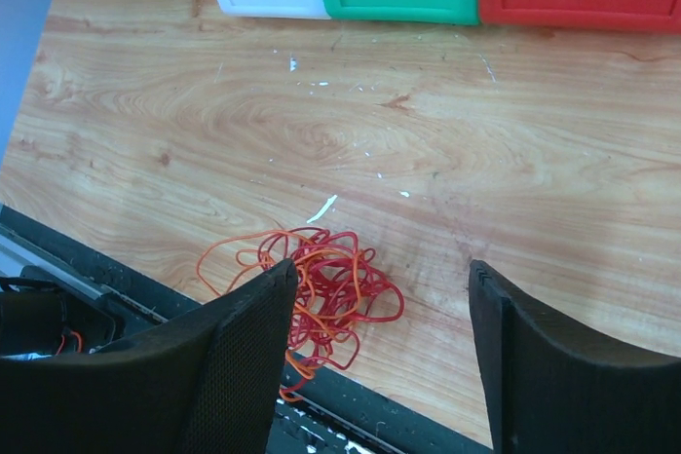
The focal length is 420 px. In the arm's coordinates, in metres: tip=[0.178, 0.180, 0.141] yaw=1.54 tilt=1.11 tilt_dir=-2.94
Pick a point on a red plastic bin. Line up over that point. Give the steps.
Red plastic bin: pixel (618, 8)
Spot straight below the gripper: (480, 284)
Error right in the picture ≈ 0.091 m
Error up in the picture ≈ 0.145 m
Picture right, in the arm's axes = (cos(yaw), sin(yaw)) = (cos(1.54), sin(1.54)) = (0.031, 1.000)
Picture up, in the arm's axes = (-sin(yaw), cos(yaw)) = (-1.000, 0.031)
Move = error right × picture right + error up × picture up = 0.091 × (0.031, 1.000) + 0.145 × (-1.000, 0.031) = (-0.142, 0.095) m
Target = tip + move = (0.178, 0.180) + (-0.142, 0.095) = (0.036, 0.275) m
Distance to move = √((-0.142)² + 0.095²) = 0.171 m
Already lined up (within 0.02 m)? 0.171 ≥ 0.02, so no
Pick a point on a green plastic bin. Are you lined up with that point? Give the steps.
Green plastic bin: pixel (442, 5)
Spot straight below the gripper: (480, 284)
Error right in the picture ≈ -0.008 m
Error up in the picture ≈ 0.176 m
Picture right, in the arm's axes = (cos(yaw), sin(yaw)) = (cos(1.54), sin(1.54)) = (0.031, 1.000)
Picture up, in the arm's axes = (-sin(yaw), cos(yaw)) = (-1.000, 0.031)
Move = error right × picture right + error up × picture up = -0.008 × (0.031, 1.000) + 0.176 × (-1.000, 0.031) = (-0.176, -0.003) m
Target = tip + move = (0.178, 0.180) + (-0.176, -0.003) = (0.002, 0.177) m
Distance to move = √((-0.176)² + (-0.003)²) = 0.176 m
Lined up (within 0.02 m)? 0.176 ≥ 0.02, so no
